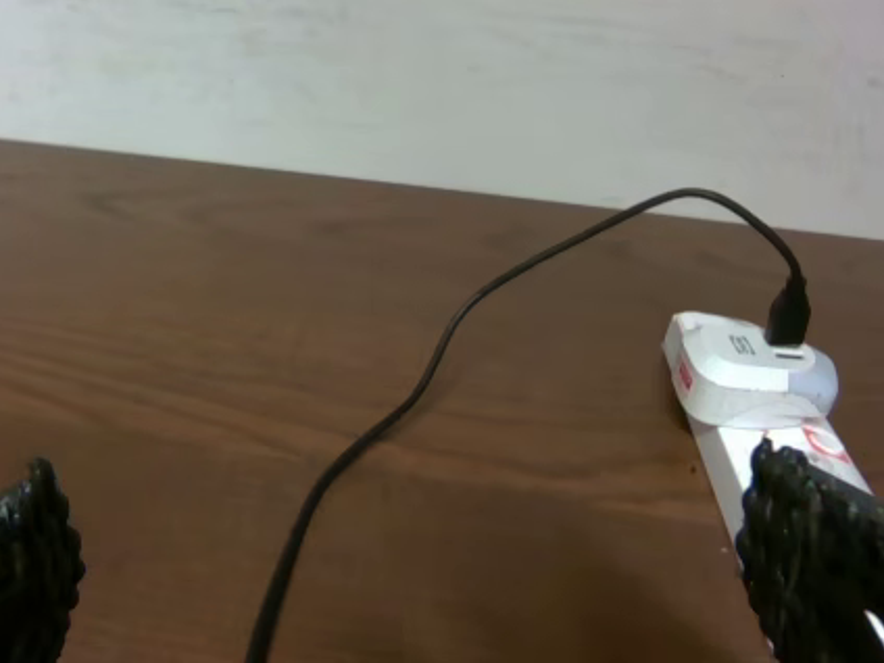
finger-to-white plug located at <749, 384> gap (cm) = 27.2
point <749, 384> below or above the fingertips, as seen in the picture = above
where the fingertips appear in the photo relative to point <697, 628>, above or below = above
